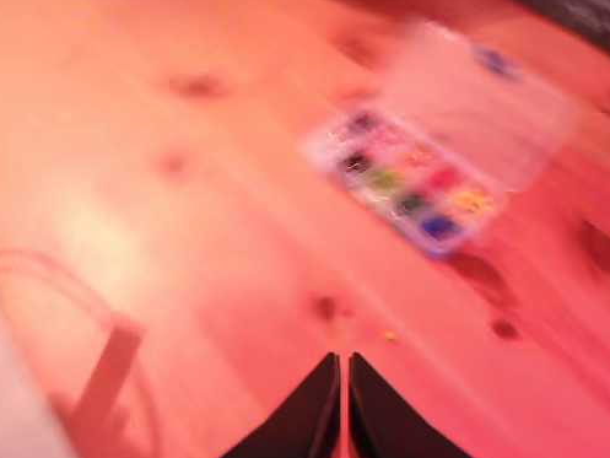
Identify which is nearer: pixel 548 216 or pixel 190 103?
pixel 548 216

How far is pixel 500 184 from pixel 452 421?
0.522 ft

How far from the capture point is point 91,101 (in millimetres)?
455

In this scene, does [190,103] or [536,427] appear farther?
[190,103]

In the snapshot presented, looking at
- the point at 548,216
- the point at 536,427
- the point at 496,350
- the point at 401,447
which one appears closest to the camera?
the point at 401,447

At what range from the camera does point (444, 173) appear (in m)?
0.36

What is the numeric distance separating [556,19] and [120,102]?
36.4 centimetres

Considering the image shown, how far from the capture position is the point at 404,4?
0.50 metres

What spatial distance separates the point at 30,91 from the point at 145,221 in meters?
0.18

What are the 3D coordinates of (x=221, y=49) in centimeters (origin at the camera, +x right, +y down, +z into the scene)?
(-7.0, -15.1, 48.3)

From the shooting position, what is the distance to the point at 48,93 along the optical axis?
46.4 cm

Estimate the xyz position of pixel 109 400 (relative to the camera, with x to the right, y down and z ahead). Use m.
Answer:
(-0.104, 0.092, 0.301)

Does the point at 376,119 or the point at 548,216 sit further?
the point at 376,119

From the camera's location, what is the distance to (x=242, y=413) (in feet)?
0.95

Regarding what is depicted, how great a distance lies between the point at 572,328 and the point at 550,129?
0.520ft

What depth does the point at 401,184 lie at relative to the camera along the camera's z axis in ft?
1.18

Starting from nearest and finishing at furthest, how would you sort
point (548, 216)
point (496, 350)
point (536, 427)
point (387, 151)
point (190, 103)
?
point (536, 427) → point (496, 350) → point (548, 216) → point (387, 151) → point (190, 103)

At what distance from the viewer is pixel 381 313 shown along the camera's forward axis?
320 millimetres

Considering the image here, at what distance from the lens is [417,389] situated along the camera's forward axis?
0.954 ft

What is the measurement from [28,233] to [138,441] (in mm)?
168

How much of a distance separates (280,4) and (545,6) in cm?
23.0

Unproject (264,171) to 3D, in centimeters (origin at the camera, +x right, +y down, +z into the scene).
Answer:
(-2.8, -4.0, 39.5)

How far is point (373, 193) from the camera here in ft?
1.18
